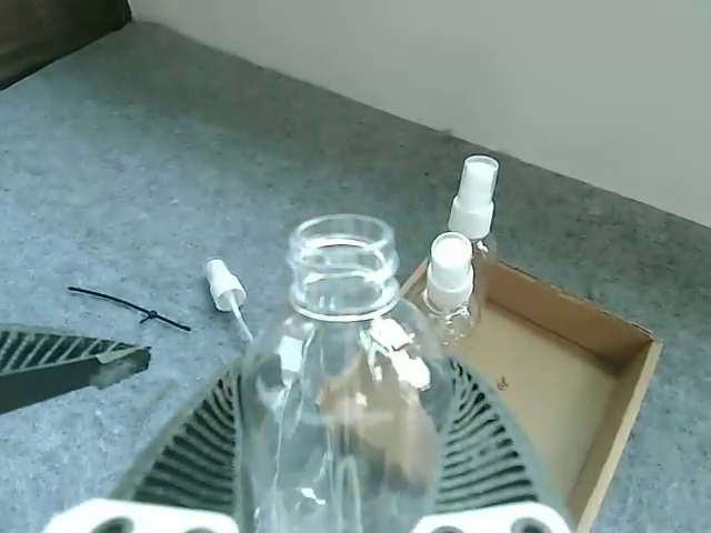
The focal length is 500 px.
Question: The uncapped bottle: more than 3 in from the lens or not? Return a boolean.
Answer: True

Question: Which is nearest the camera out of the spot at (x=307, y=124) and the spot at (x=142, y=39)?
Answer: That would be the spot at (x=307, y=124).

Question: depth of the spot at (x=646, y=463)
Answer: About 11.8 in.

